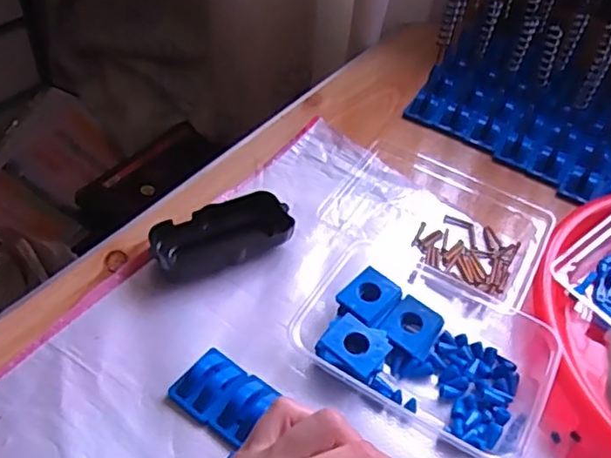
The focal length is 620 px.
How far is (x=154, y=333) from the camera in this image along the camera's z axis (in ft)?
1.48

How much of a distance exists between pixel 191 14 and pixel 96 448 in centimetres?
95.8

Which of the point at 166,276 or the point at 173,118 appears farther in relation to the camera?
the point at 173,118

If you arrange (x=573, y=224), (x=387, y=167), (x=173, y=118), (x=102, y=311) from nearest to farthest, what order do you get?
(x=102, y=311) < (x=573, y=224) < (x=387, y=167) < (x=173, y=118)

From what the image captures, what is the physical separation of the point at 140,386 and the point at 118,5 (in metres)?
0.96

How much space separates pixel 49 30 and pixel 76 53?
0.07 m

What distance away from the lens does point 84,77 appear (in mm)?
1193

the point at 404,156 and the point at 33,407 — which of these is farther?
the point at 404,156

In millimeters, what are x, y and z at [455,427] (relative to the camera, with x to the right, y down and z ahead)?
(98, 130, 405)

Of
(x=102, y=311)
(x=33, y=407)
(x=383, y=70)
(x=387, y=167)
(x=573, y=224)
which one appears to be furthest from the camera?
(x=383, y=70)

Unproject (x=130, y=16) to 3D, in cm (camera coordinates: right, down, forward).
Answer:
(-33.7, -41.1, 118.5)

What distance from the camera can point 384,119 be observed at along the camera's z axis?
0.65 meters

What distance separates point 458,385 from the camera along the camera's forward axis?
432 mm

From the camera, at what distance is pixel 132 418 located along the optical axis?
0.41 meters

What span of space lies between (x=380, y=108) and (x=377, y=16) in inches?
5.60

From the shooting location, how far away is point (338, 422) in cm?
28.6

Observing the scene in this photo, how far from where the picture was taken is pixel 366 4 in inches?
28.17

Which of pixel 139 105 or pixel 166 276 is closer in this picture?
pixel 166 276

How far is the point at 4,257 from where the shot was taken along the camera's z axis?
977 millimetres

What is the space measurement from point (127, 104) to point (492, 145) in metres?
0.80

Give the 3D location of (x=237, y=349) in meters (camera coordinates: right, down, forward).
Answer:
(-0.048, 0.086, 0.446)

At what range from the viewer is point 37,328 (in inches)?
17.48

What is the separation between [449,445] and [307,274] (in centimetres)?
16.4
